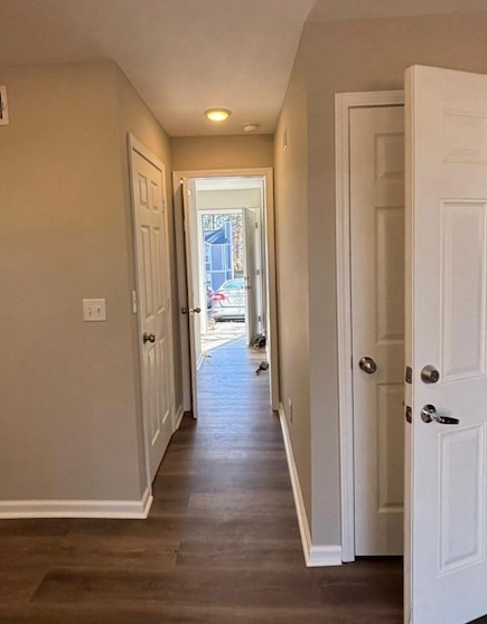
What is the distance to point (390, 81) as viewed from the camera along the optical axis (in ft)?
5.27

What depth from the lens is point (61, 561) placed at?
198 cm

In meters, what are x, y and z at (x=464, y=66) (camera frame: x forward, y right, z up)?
(1.61, 0.93, 1.05)

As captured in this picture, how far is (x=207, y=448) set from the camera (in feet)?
9.97

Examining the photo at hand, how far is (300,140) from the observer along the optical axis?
1.80 meters

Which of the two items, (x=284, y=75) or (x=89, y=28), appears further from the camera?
(x=284, y=75)

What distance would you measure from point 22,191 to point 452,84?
6.58 feet

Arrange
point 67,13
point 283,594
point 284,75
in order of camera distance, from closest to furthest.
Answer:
point 67,13 < point 283,594 < point 284,75

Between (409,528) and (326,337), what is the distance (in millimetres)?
741

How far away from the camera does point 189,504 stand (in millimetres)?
2381

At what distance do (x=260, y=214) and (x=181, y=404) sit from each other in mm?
2735

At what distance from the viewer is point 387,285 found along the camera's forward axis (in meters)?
1.75

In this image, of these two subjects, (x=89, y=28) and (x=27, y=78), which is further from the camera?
(x=27, y=78)

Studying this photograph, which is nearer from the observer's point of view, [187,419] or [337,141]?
[337,141]

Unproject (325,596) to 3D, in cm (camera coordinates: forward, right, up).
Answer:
(178, 33, -116)

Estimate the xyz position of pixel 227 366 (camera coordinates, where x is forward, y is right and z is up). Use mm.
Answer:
(5206, -216, -670)

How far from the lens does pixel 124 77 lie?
79.8 inches

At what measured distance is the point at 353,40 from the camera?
5.19ft

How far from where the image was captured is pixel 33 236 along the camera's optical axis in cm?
202

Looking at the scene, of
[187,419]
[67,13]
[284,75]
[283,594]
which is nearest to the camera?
[67,13]

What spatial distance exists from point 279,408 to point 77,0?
10.4 ft

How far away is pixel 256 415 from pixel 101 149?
2.58 m

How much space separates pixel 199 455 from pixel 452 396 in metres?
1.96
